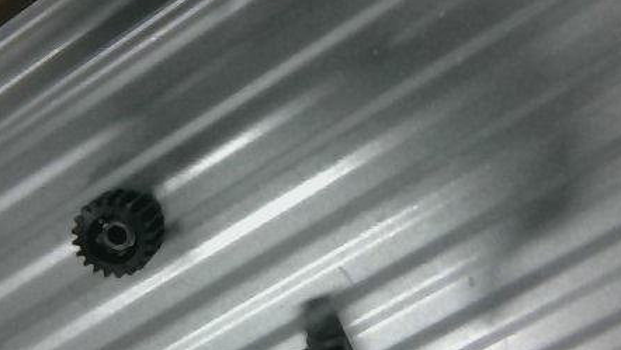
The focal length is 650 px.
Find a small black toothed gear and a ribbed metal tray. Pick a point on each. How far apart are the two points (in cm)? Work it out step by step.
Small black toothed gear: pixel (118, 228), depth ~ 16.5 cm
Ribbed metal tray: pixel (416, 80), depth ~ 16.1 cm
Offset across the image ~ 8.3 cm
Depth offset = 16.5 - 16.1 = 0.4 cm
Total distance = sqrt(offset across the image**2 + depth offset**2) = sqrt(8.3**2 + 0.4**2) = 8.3 cm
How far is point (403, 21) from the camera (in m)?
0.16
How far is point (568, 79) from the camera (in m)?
0.16
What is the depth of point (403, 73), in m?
0.16
